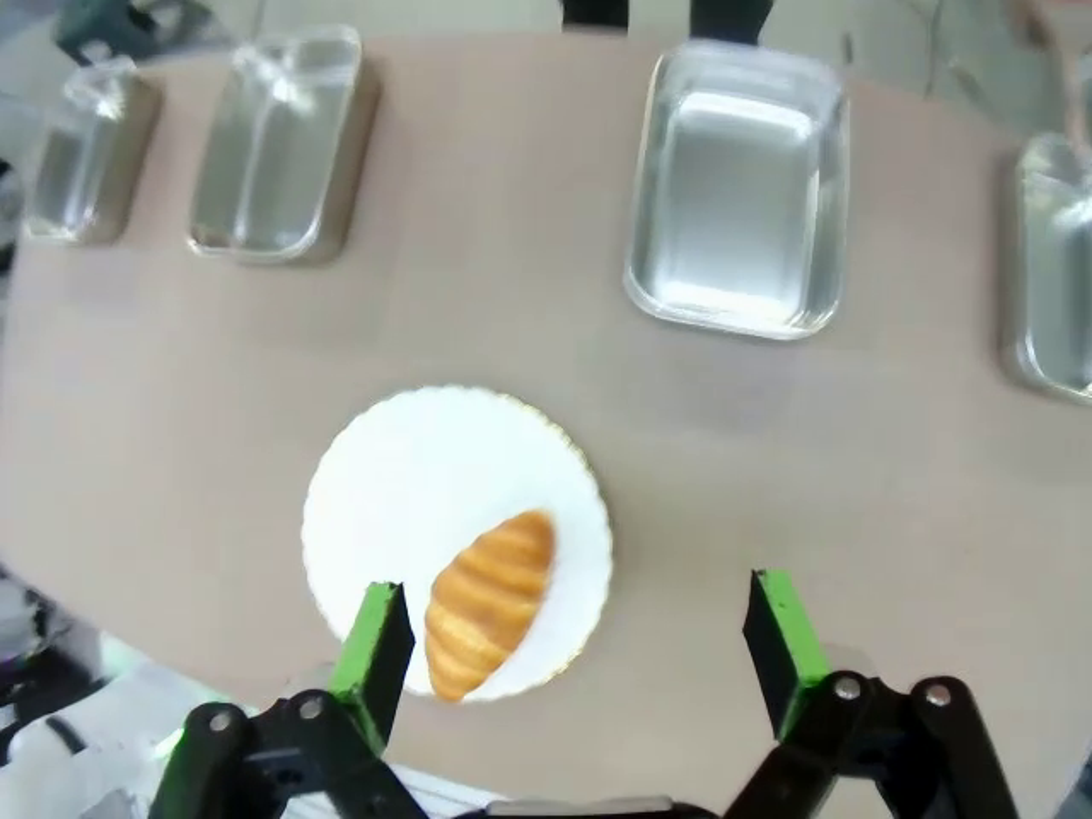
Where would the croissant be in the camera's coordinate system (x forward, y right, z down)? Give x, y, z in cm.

[37.1, -3.7, 10.8]

